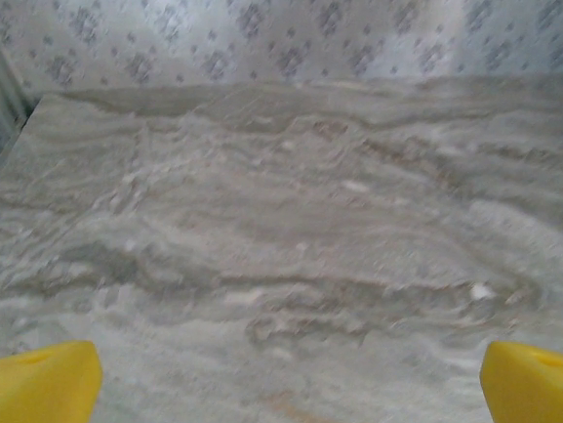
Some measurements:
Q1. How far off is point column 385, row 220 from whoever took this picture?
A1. Approx. 42.5 cm.

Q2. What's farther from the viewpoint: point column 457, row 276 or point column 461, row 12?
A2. Point column 461, row 12.

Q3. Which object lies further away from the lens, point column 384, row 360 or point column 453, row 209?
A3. Point column 453, row 209.

